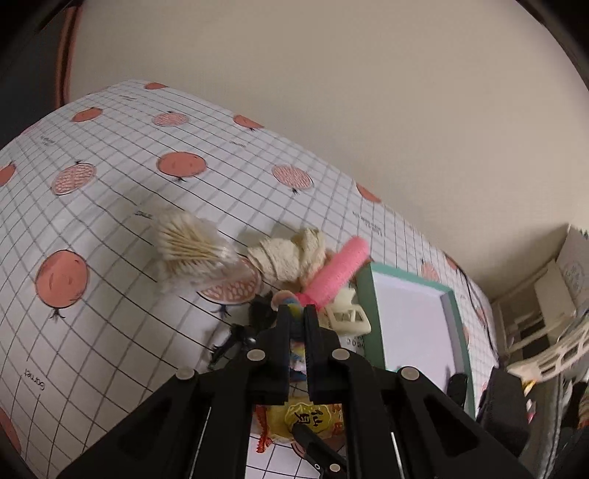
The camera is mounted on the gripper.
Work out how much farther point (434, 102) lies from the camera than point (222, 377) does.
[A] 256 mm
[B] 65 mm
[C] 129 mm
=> A
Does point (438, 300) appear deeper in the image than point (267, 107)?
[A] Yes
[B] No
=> B
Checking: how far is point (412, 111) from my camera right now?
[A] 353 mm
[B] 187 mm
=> A
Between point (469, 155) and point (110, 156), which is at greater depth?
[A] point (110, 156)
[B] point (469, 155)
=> B
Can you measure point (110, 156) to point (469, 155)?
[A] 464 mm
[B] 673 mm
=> B
